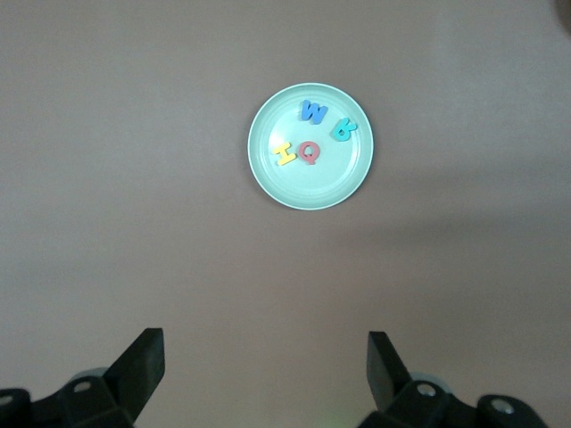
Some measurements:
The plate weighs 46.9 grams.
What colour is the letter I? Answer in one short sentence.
The letter I is yellow.

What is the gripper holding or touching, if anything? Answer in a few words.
Nothing at all.

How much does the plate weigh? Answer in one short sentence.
The plate weighs 46.9 grams.

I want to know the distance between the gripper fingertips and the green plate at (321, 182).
43.6 centimetres.

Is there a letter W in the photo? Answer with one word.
Yes

